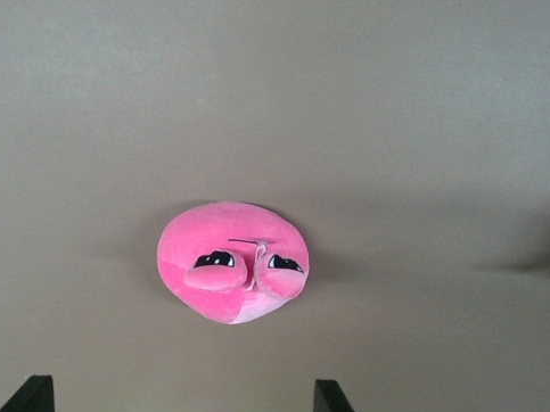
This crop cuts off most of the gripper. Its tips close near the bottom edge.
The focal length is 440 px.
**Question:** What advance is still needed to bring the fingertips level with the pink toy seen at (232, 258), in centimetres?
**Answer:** Moving straight along its axis, the tool tip reaches the level of the pink toy seen at (232, 258) after 28.6 centimetres.

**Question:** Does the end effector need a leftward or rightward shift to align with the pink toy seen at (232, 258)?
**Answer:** In this image, the pink toy seen at (232, 258) sits on the gripper's right.

